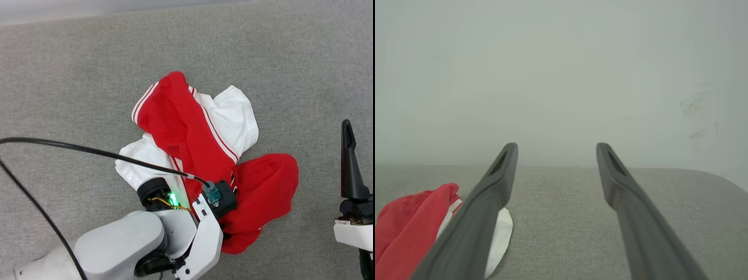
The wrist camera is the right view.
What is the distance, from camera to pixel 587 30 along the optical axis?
50.8 centimetres

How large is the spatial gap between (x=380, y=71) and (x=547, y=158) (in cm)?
59.7

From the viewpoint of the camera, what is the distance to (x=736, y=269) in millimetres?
228

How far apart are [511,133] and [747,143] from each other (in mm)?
729

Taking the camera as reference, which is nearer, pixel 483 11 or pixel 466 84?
pixel 483 11

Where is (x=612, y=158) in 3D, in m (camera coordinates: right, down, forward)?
(0.024, 0.009, 0.094)

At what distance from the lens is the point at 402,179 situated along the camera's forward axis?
16.05 inches

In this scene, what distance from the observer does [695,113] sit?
57.2 centimetres

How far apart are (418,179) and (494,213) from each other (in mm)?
437

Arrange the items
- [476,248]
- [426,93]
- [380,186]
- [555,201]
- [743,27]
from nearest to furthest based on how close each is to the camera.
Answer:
[476,248], [555,201], [380,186], [743,27], [426,93]

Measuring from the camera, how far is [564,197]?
344 mm

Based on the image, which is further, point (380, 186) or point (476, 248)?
point (380, 186)

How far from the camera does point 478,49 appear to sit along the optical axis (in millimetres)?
536

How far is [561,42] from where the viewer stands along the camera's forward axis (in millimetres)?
521

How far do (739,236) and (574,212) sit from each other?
0.768 ft

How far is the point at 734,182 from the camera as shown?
0.65 meters

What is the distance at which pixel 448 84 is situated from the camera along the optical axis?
0.58m

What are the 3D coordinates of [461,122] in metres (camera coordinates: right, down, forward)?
(-0.322, -0.057, 0.620)

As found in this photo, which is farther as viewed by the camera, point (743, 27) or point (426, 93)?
point (426, 93)

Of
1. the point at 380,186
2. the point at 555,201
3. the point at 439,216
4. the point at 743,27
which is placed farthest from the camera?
the point at 743,27

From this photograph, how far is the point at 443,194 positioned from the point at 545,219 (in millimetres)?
154

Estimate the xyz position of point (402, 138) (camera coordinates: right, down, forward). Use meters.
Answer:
(-0.559, -0.006, 0.657)

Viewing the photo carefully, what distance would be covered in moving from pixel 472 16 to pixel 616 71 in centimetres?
41.5
